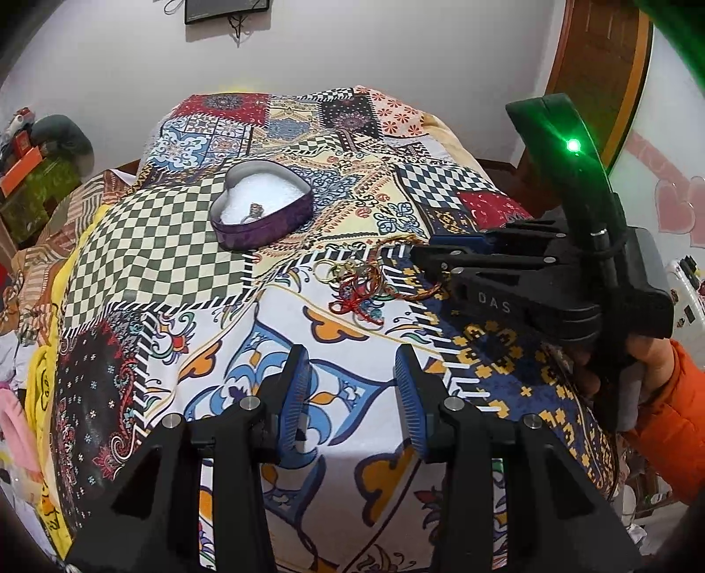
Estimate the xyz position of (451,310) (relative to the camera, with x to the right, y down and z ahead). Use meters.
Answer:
(0.063, 0.017, 0.166)

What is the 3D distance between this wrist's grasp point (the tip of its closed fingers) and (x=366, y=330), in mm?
27

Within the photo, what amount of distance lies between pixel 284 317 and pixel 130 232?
22.0 centimetres

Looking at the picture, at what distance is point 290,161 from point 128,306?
0.268m

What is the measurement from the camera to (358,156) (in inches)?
13.45

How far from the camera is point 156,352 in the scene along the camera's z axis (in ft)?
0.504

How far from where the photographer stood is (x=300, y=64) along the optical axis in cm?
101.3

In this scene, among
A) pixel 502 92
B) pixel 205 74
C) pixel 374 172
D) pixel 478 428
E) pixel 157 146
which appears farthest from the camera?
pixel 502 92

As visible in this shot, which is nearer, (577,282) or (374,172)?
(577,282)

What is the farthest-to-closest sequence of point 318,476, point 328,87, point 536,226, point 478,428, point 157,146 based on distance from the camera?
point 328,87
point 157,146
point 536,226
point 318,476
point 478,428

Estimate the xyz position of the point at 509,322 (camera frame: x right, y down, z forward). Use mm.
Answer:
(73, 18, 113)

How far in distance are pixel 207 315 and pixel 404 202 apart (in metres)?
0.210

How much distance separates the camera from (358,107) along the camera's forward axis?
0.631 meters

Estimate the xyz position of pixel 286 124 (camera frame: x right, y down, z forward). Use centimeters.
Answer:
(-16.4, -39.0, 56.6)

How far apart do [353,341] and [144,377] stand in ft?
0.474

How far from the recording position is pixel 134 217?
22.5 centimetres

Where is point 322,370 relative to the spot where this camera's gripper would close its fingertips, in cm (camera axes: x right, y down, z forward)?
(-1.6, 0.9, 0.3)

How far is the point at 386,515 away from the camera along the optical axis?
0.251 ft

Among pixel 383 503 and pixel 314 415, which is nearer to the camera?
pixel 383 503

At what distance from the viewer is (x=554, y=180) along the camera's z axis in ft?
0.253

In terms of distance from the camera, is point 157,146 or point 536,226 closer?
point 536,226

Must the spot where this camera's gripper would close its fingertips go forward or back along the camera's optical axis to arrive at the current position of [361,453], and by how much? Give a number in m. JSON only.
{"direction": "back", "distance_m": 0.033}

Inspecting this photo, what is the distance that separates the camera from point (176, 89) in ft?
2.847

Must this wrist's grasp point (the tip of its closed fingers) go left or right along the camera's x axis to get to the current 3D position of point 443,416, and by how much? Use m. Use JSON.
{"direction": "right", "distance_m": 0.028}

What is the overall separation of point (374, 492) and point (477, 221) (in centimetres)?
31.0

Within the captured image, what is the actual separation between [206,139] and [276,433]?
0.575 metres

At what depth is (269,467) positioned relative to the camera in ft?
0.301
